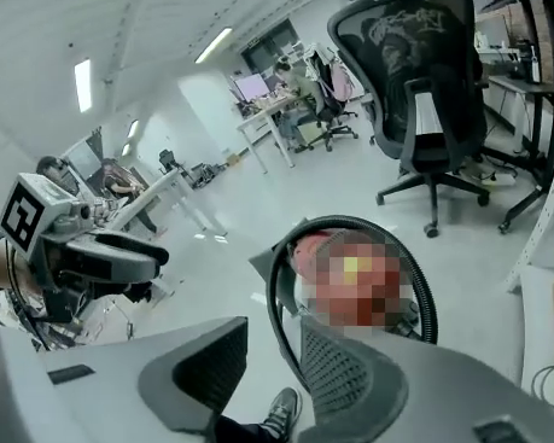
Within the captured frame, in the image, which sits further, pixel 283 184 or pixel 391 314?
pixel 283 184

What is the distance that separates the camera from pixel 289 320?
811 mm

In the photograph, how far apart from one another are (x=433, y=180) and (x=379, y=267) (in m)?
0.844

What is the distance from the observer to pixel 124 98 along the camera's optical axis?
9.568ft

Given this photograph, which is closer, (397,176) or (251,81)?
(397,176)

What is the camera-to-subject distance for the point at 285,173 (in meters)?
2.252

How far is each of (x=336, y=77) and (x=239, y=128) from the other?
1.311 m

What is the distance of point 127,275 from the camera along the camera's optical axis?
0.478 feet

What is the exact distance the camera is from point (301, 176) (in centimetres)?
196.5

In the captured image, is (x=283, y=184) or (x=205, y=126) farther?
(x=205, y=126)

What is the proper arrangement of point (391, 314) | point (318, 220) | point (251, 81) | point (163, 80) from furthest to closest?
point (163, 80), point (251, 81), point (318, 220), point (391, 314)

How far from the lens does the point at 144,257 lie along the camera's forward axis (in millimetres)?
164

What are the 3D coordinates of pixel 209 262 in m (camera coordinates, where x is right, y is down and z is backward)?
(-0.593, 0.358, -1.519)

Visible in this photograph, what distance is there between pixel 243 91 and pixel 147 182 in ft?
17.207

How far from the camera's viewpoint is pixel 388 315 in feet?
1.149

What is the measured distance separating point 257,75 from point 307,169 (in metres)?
1.834

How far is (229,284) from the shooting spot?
1.197 m

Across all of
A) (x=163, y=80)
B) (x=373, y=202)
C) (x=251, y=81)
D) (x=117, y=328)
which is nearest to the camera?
(x=373, y=202)

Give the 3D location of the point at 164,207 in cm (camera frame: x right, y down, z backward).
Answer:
(-281.1, -37.9, -414.9)

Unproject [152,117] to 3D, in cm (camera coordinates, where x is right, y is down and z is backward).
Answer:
(-354.2, -301.0, -424.7)

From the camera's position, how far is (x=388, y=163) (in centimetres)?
141.1

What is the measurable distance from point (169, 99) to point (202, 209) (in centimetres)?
401.4

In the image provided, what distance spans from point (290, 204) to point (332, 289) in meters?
1.267
